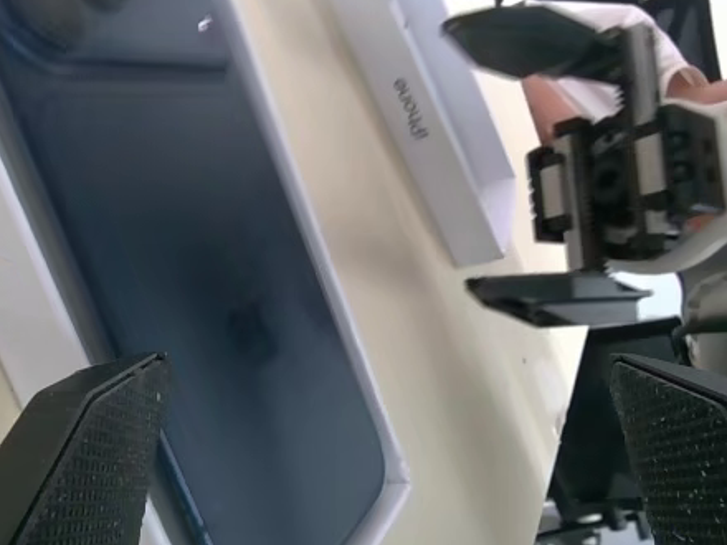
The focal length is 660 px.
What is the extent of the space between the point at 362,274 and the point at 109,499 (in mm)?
198

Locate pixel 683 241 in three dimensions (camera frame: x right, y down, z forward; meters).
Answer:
(0.110, -0.010, 0.230)

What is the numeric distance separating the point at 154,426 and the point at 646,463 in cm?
7.1

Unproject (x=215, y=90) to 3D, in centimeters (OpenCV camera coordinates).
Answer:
(-3.9, -4.8, 17.4)

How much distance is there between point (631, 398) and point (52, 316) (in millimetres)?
95

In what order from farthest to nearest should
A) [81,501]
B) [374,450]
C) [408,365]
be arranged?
[408,365], [374,450], [81,501]

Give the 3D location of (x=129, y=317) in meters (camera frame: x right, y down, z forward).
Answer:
(-0.045, 0.009, 0.123)

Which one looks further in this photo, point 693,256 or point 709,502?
point 693,256

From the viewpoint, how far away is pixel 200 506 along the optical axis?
120 mm

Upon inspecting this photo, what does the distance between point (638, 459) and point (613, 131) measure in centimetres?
16.5

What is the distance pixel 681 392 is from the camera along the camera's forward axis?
8.3 cm

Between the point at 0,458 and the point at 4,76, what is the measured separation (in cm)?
8.1

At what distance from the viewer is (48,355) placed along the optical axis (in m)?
0.111

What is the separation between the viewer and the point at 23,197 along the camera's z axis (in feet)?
0.375

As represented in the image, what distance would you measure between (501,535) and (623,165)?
0.176 meters

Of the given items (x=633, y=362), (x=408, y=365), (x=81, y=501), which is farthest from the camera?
(x=408, y=365)

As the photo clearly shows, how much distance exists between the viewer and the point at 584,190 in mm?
241

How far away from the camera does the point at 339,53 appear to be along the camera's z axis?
322 mm

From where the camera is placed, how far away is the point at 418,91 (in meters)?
0.335

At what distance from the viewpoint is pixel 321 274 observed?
20.9 cm

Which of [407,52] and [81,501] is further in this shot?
[407,52]

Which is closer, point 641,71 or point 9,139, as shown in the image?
point 9,139

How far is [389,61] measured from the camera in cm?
33.4
